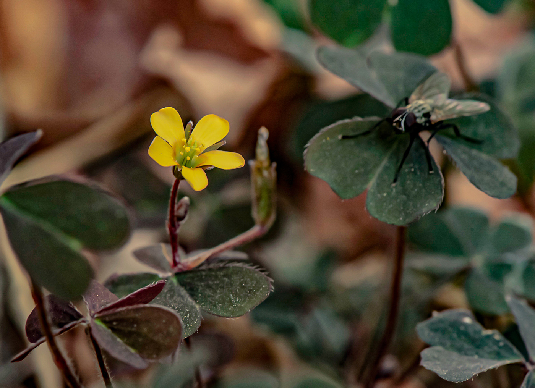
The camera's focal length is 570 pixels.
> Estimate how far from the lens the fly at x=428, y=115 is. Tell me briefly.
The fly at x=428, y=115 is at a depth of 4.7 centimetres.
> From the reddish flower stem at x=173, y=224, how far is the yellow flower at x=190, y=146? Tell me briefly.
Straight-line distance, the reddish flower stem at x=173, y=224 to the yellow flower at x=190, y=146: 0.6 centimetres.
> What's the range from the camera to the green leaf at x=375, y=170? Tell me briefly.
The green leaf at x=375, y=170 sits 4.7 centimetres from the camera.
